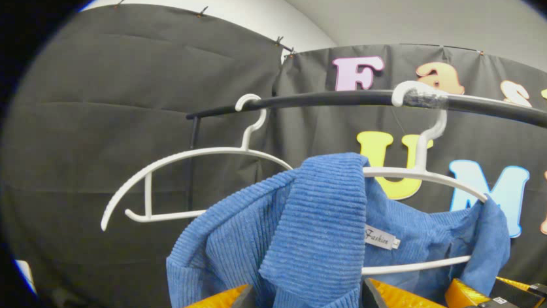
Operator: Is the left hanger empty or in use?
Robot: Mostly empty
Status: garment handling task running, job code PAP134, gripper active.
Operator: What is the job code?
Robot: The job code is PAP134.
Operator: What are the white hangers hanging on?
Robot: Rail
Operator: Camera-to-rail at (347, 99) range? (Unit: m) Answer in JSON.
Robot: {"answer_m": 0.209}
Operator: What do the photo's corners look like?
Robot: Darkened and rounded off
